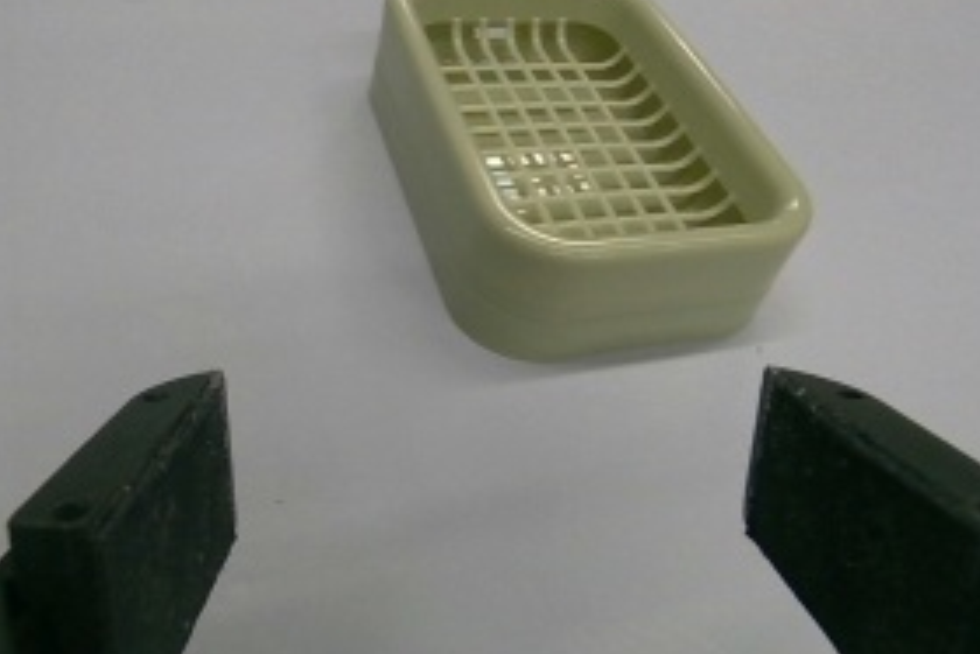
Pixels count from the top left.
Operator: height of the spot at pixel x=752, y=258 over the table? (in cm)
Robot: Around 2.6 cm
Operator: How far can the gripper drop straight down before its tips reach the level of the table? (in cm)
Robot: Around 4.5 cm
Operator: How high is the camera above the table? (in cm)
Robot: Around 13.8 cm
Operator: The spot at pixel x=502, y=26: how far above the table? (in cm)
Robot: Around 1.9 cm
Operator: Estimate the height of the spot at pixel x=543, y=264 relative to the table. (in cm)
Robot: Around 2.8 cm
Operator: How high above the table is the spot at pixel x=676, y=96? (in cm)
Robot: Around 2.5 cm
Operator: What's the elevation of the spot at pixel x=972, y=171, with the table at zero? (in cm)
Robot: Around 0.0 cm
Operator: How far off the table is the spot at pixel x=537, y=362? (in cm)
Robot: Around 0.0 cm
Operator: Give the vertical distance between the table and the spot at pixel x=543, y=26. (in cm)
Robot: Around 1.9 cm
